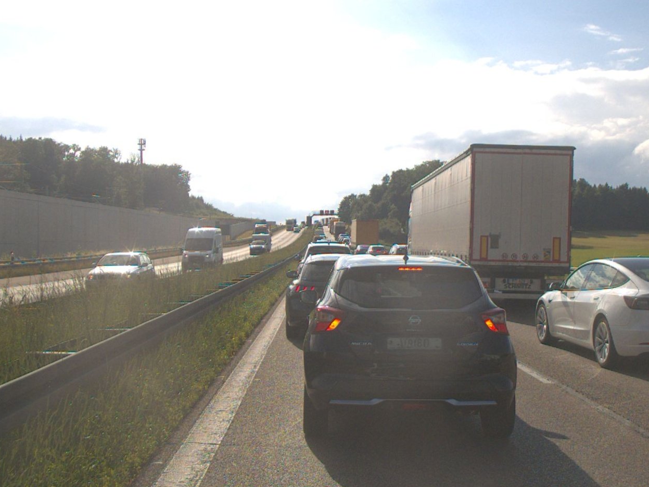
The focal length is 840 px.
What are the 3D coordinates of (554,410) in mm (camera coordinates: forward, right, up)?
(8156, 2246, -1549)

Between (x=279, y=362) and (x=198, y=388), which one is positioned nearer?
(x=198, y=388)

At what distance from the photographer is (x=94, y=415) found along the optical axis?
236 inches

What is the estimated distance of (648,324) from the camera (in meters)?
10.5

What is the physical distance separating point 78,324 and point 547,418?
4.79 meters

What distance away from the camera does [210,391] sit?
930 centimetres

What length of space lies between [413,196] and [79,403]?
1118 inches

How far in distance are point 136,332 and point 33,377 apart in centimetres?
296

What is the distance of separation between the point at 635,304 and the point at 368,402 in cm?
579

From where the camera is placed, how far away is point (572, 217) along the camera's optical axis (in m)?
20.9

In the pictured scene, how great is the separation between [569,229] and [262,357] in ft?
38.0

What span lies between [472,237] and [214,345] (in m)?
10.9

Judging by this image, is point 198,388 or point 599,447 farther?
point 198,388

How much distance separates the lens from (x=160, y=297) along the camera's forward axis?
1201 cm

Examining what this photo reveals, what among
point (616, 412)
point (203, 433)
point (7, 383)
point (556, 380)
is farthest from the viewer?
point (556, 380)

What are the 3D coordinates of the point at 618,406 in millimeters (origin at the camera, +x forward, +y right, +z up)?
(8349, 2942, -1554)

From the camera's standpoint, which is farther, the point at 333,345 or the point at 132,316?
the point at 132,316

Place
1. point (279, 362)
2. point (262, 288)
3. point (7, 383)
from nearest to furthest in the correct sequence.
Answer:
point (7, 383) → point (279, 362) → point (262, 288)

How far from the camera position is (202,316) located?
1316 centimetres

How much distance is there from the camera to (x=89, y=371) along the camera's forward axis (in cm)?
668

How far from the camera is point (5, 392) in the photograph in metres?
4.73

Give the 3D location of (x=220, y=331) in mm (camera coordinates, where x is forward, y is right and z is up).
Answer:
(12525, -1536, -1242)

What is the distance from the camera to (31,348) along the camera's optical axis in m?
5.93
